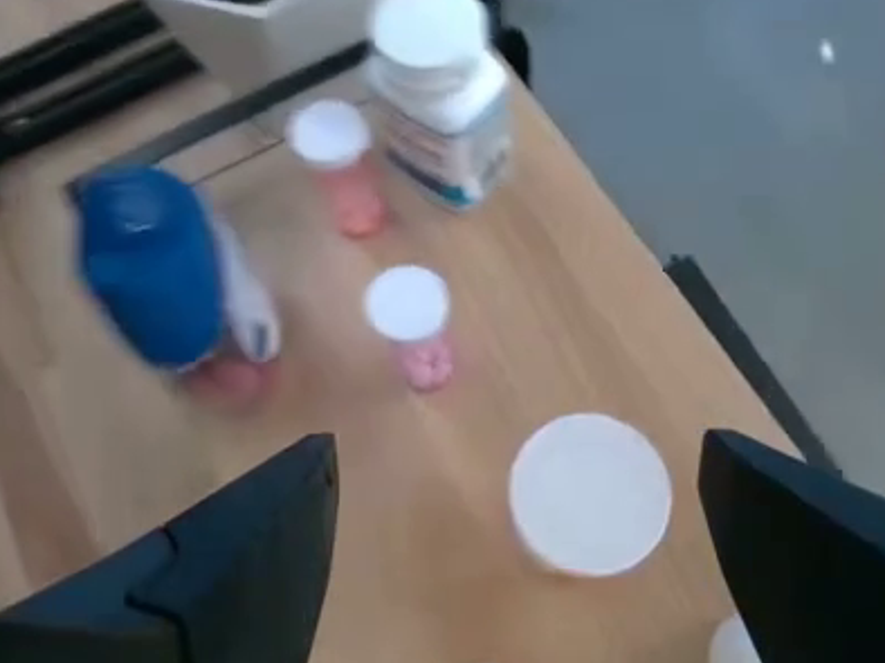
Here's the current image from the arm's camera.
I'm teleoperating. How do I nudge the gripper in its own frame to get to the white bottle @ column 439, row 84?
1.8 centimetres to the left, 4.9 centimetres up and 17.0 centimetres forward to reach the white bottle @ column 439, row 84.
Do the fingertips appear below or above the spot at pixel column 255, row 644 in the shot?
In the shot, the fingertips are above the spot at pixel column 255, row 644.
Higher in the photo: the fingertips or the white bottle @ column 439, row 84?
The white bottle @ column 439, row 84 is higher in the photo.
